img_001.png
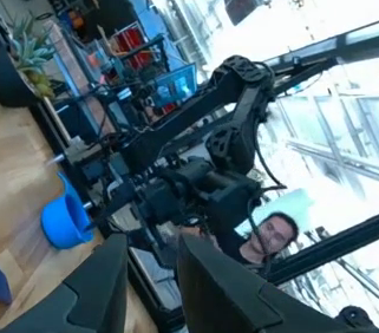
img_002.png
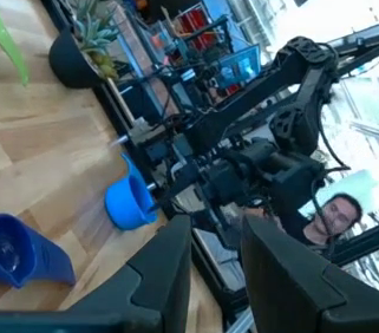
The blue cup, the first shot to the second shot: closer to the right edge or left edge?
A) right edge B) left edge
A)
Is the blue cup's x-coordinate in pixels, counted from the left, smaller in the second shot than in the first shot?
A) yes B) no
B)
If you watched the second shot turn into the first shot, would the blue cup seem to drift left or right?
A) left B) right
A)
